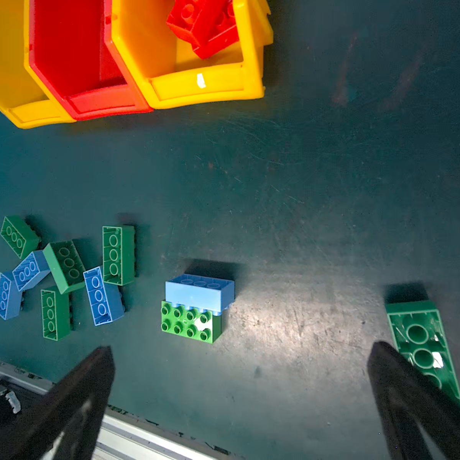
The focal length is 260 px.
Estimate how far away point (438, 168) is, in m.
0.192
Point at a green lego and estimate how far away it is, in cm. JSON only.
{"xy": [182, 320], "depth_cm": 26.7}
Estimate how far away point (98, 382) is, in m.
0.087
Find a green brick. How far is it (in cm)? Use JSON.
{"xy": [59, 253], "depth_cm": 34.5}
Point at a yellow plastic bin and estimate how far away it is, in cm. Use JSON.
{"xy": [177, 80], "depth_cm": 23.3}
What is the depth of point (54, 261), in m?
0.335
